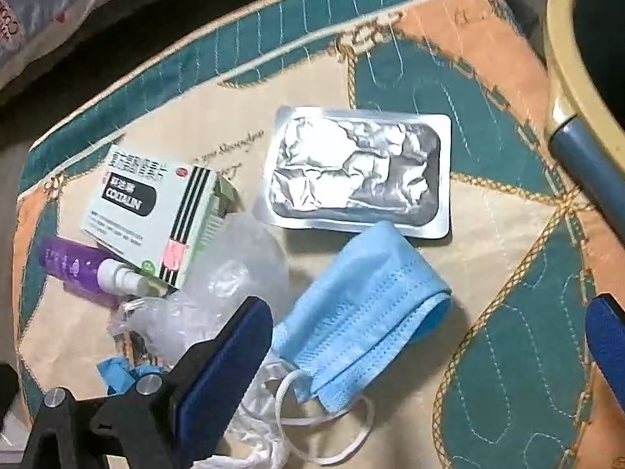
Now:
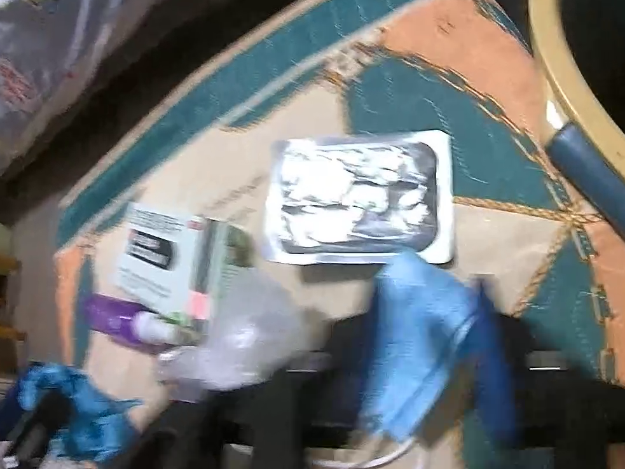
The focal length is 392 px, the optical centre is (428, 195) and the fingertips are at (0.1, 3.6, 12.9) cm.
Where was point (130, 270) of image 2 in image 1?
[101, 213]
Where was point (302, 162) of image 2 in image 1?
[304, 127]
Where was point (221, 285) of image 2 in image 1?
[202, 236]
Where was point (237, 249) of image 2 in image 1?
[225, 200]
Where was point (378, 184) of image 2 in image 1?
[380, 156]
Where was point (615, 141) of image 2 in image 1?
[616, 135]
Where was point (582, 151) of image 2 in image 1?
[583, 142]
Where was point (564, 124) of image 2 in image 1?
[569, 117]
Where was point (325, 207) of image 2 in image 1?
[324, 172]
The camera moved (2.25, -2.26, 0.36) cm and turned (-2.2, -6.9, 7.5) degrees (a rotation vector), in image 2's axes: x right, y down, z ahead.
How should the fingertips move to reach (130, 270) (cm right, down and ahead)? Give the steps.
In image 1: (101, 213)
Lens distortion: too large to triangulate
Estimated depth ≈ 22.5 cm
Right of the camera ≈ -22.1 cm
Down from the camera ≈ 5.6 cm
From the fingertips = (right, down, depth) − fingertips = (-22.1, 5.6, 22.5) − (0.1, 3.6, 12.9) = (-22.2, 2.0, 9.6) cm
If I closed now, would that point be between the fingertips? no
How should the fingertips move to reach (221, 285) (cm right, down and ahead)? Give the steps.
In image 1: (202, 236)
Lens distortion: large, but it mostly cancels out here
With the camera's turn undone = (202, 236) rotated by (2.2, 6.9, -7.5) degrees = (268, 243)
Disparity in x = 268 − 221 = 47 px
Pixels from centre = 268 − 428 = -160 px
Depth = (focal length × move right − pixels from centre × move ahead) / disparity = (392 × 2.25 − (-160) × 0.36) / 47 = (882 − (-57.6)) / 47 = 939.6 / 47 = 20.0 cm
Right of the camera ≈ -12.0 cm
Down from the camera ≈ 5.2 cm
From the fingertips = (right, down, depth) − fingertips = (-12.0, 5.2, 20.0) − (0.1, 3.6, 12.9) = (-12.1, 1.6, 7.1) cm
If I closed now, would that point be between the fingertips? no
